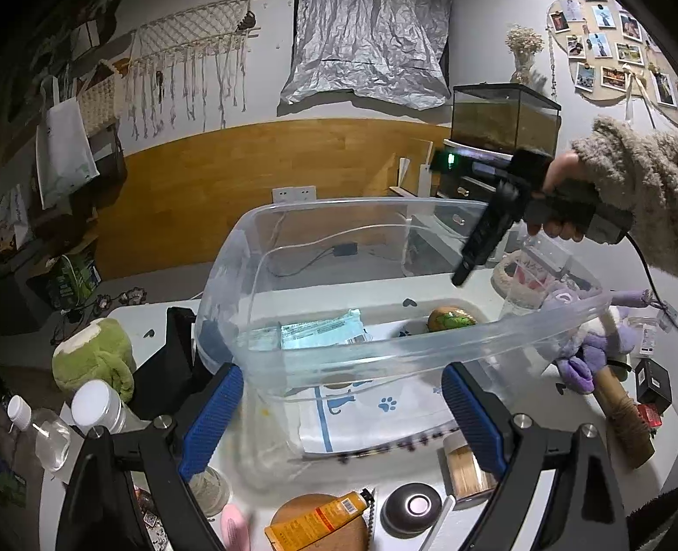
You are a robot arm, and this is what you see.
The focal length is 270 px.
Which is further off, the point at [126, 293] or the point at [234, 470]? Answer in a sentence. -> It's the point at [126, 293].
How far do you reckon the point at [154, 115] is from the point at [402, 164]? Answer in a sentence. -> That's roughly 39.7 inches.
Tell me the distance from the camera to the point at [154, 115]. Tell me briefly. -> About 28.1 inches.
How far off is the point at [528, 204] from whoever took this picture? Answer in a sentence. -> The depth is 7.4 inches.
